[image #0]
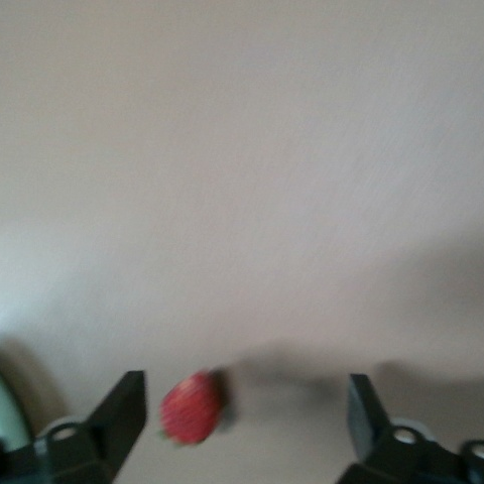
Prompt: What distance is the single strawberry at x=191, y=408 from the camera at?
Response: 0.21m

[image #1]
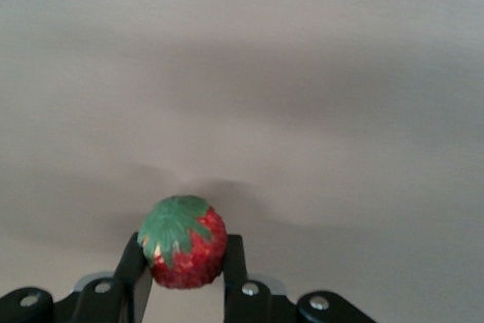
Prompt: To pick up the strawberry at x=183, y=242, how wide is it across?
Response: 0.03m

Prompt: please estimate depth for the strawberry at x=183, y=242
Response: 0.14m

